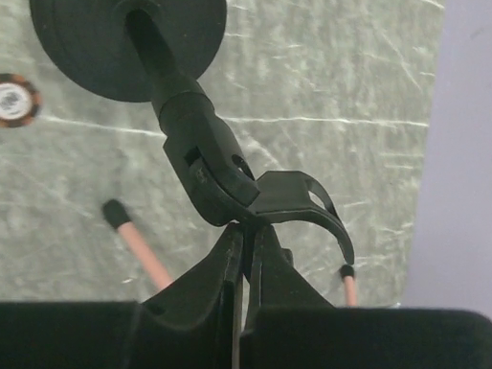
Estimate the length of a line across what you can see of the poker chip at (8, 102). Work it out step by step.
Actual size ≈ 3.8 cm
Opposite edges: (8, 74), (8, 126)
Apparent size = 126 - 74 = 52 px
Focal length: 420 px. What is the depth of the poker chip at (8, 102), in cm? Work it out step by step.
Depth = focal length * actual size / apparent size = 420 * 3.8 / 52 = 30.7 cm
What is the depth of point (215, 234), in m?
0.451
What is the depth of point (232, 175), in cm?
13.8
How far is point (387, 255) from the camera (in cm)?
63.9
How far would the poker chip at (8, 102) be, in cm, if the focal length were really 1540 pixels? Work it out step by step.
Depth = focal length * actual size / apparent size = 1540 * 3.8 / 52 = 112.5 cm
